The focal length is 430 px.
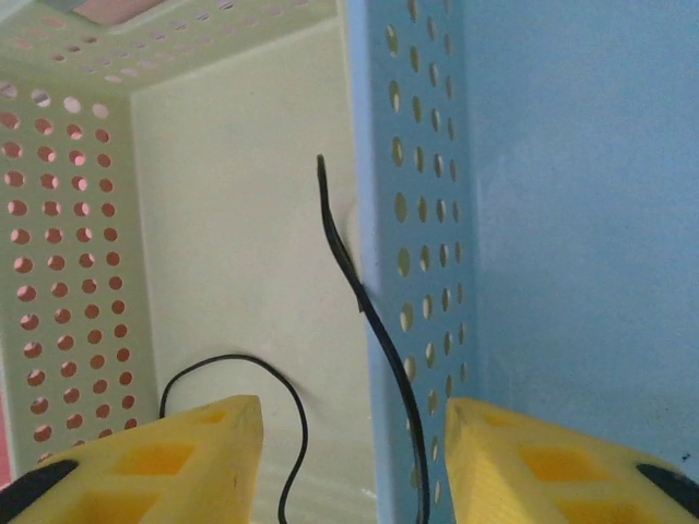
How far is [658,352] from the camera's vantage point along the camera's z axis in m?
0.144

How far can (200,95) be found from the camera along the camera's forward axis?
23.9cm

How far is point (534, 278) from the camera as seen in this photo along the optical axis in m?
0.161

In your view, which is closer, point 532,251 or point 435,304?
point 435,304

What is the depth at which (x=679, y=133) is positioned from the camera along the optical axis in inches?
5.35

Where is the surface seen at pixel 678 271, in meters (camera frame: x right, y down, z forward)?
(0.109, 0.003, 0.139)

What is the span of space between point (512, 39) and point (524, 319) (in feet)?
0.342

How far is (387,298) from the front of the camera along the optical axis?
106mm

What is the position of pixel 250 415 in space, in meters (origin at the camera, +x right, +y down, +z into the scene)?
(-0.019, 0.030, 0.083)

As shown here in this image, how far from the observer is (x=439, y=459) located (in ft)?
0.439

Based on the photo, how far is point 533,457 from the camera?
7.2cm

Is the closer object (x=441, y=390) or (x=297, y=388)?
(x=441, y=390)

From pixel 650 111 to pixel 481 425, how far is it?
12.6 cm

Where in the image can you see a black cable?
[371, 317]

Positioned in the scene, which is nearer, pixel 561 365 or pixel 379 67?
pixel 379 67

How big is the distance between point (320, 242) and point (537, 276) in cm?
9.8

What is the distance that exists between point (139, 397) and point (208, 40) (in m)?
0.213

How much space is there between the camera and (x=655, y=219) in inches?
5.55
